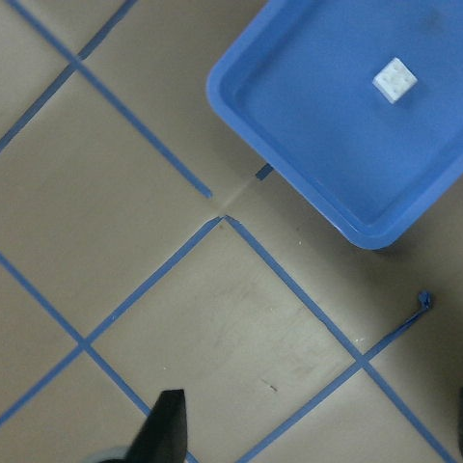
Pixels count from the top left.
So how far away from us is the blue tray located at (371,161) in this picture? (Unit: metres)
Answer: 0.473
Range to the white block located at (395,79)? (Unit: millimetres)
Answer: 456
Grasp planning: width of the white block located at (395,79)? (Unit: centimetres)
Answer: 3.6
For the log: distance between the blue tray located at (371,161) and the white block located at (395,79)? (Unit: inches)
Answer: 3.4
